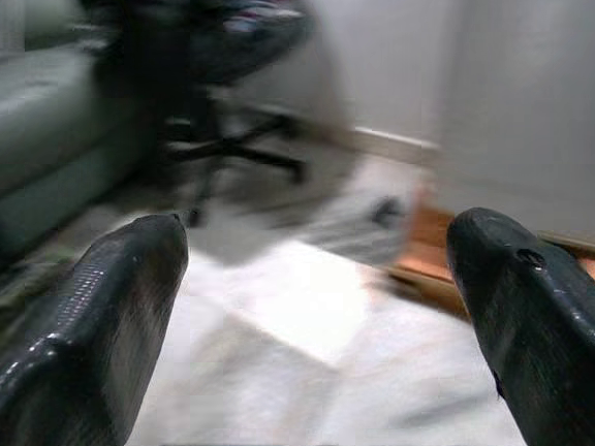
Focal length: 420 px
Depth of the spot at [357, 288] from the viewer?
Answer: 1006 mm
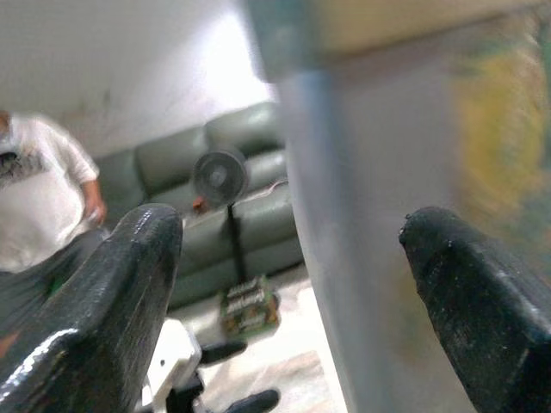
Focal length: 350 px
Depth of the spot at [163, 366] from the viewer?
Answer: 274 mm
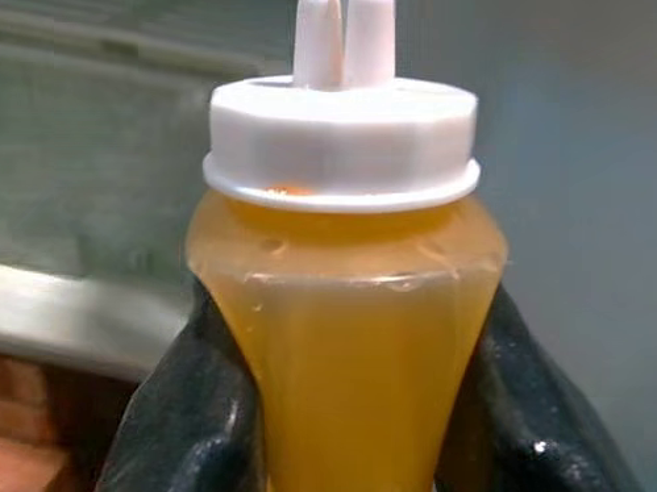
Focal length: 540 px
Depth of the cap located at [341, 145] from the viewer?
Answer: 57 mm
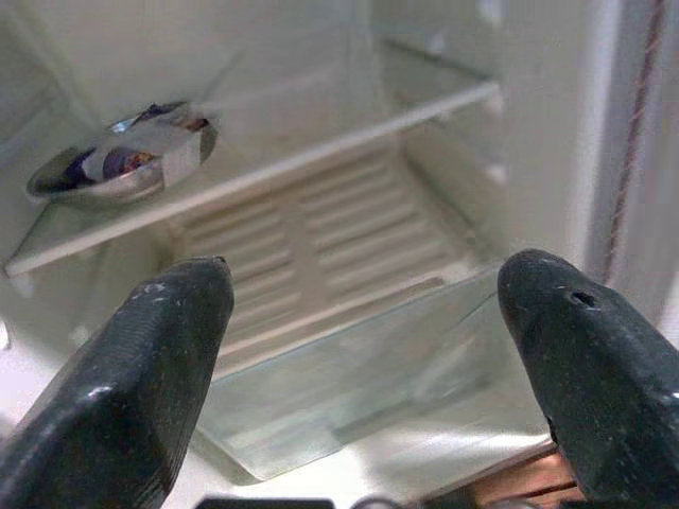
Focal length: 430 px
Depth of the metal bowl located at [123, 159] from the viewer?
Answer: 352 mm
